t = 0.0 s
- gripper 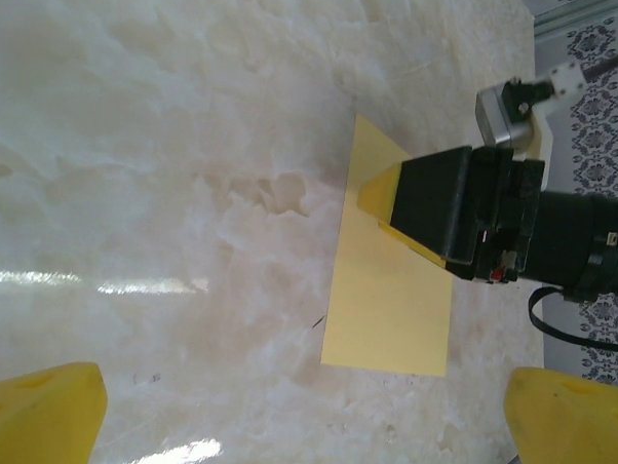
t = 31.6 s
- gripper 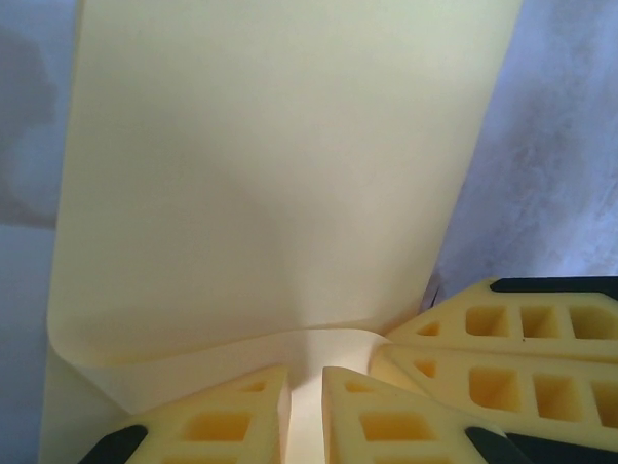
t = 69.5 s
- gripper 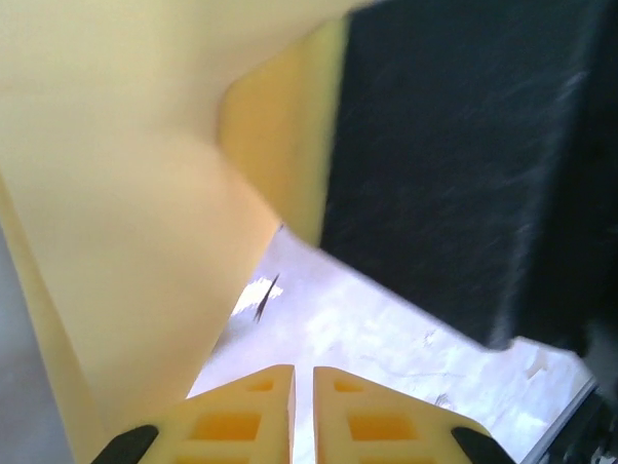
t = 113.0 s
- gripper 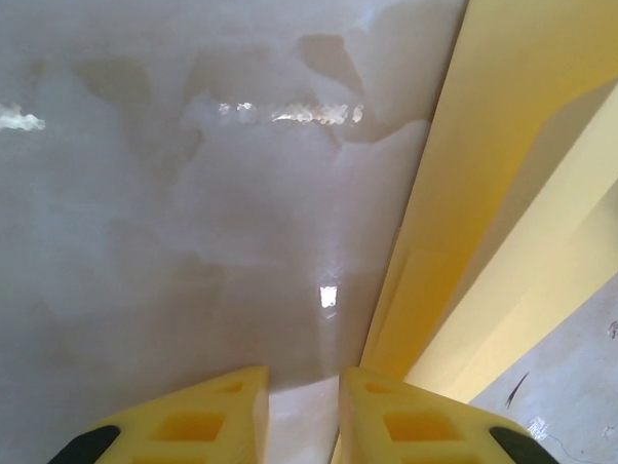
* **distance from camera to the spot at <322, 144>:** 8.0 centimeters
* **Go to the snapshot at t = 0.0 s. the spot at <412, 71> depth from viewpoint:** 38.6 centimeters
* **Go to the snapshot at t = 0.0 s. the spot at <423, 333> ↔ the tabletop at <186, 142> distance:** 27.5 centimeters
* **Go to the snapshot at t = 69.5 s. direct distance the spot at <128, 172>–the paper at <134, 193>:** 0.5 centimeters
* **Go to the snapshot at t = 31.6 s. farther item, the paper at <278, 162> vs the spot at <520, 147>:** The spot at <520, 147>
